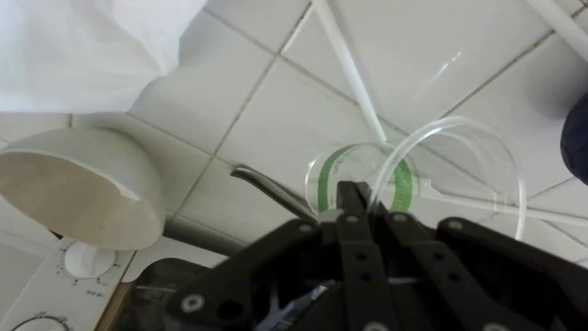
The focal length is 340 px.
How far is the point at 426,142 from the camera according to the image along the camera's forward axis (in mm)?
241

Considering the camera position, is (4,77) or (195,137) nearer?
(4,77)

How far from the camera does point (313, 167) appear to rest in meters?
0.270

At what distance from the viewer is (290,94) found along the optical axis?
229mm

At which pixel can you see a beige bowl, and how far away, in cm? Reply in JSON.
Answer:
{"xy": [126, 174], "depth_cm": 23.2}

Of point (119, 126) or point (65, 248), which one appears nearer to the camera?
point (119, 126)

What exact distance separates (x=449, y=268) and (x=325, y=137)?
16.8 centimetres

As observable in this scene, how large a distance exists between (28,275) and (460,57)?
58.2 cm

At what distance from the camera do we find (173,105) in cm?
25.1

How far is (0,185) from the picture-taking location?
0.250 m

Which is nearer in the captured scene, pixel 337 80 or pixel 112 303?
pixel 337 80

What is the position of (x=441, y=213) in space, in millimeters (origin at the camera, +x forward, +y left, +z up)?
(296, -128, -41)

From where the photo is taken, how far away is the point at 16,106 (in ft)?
0.653

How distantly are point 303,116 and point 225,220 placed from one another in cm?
16.5

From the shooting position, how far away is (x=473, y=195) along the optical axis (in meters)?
0.274

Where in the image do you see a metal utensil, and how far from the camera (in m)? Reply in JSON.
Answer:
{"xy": [270, 189], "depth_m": 0.292}

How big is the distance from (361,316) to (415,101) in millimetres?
175

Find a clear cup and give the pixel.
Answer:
(404, 186)

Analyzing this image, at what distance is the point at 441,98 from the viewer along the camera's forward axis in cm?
21.3

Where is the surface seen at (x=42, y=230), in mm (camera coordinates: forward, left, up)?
(430, 323, -82)
